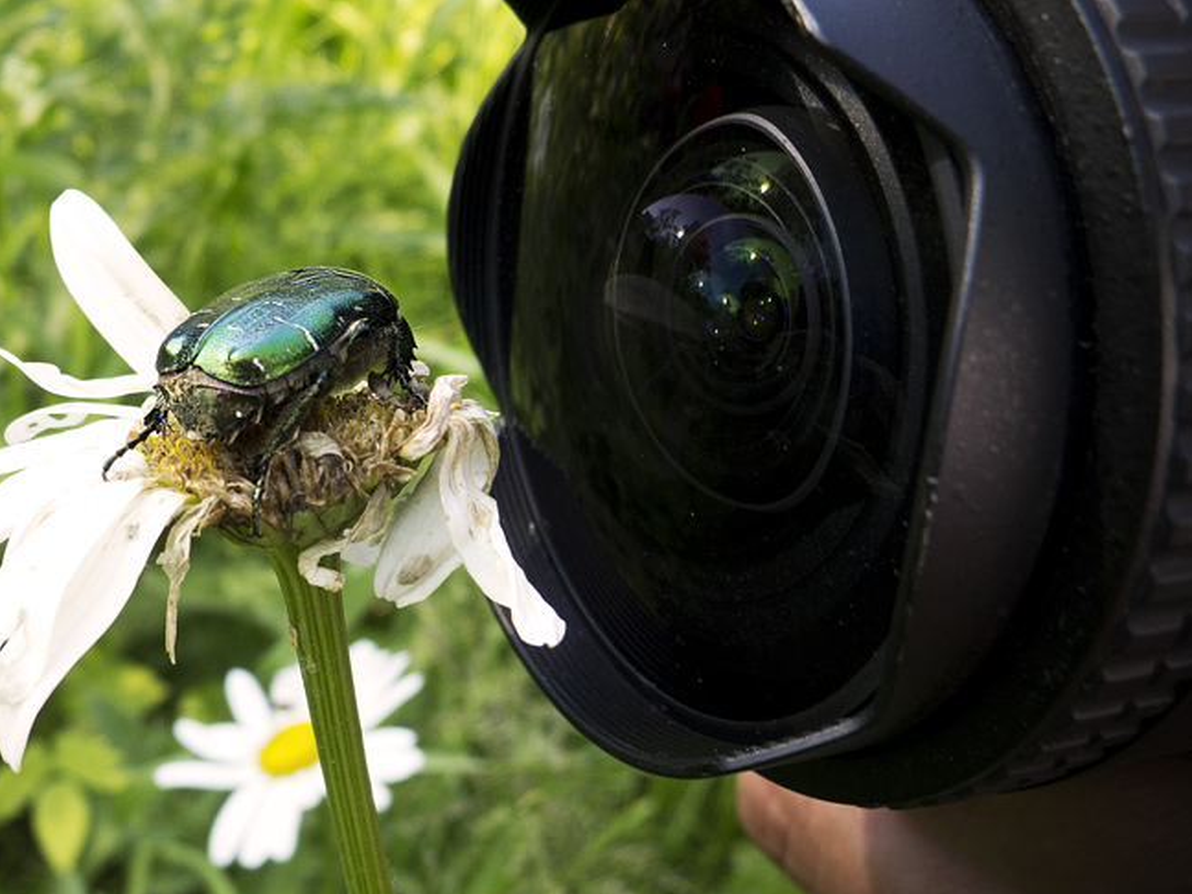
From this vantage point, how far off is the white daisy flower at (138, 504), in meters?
0.11 m

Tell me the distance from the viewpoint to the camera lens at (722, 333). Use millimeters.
121 mm

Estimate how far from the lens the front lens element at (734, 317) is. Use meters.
0.12 m

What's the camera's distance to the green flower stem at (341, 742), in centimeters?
11 cm

